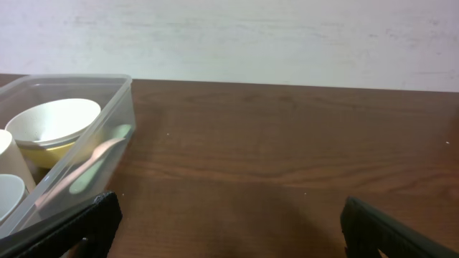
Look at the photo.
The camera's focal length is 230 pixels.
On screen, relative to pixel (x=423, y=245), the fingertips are higher.
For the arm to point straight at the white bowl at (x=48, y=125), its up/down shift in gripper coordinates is 7.4 centimetres down.
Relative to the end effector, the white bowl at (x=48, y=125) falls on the left.
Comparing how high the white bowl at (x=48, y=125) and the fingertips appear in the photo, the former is higher.
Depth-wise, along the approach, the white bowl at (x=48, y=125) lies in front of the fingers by 25.4 centimetres.
